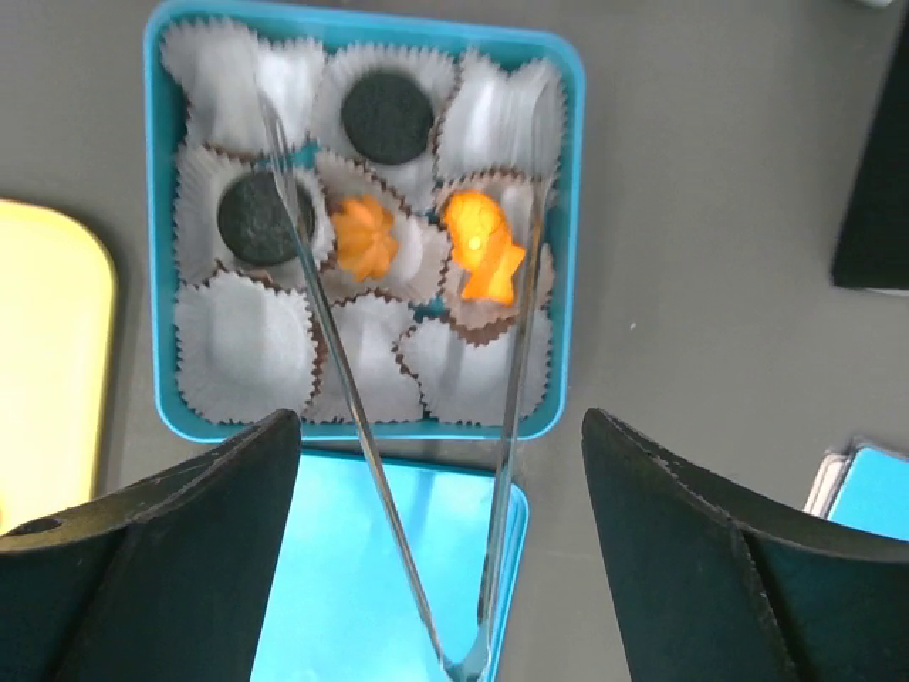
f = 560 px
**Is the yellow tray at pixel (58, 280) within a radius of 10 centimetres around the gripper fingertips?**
No.

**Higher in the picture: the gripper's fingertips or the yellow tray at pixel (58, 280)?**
The yellow tray at pixel (58, 280).

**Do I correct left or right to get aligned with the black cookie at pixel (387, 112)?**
left

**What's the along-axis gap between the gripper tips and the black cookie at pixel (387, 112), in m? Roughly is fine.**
0.18 metres forward.

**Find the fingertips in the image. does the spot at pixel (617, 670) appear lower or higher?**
Lower.

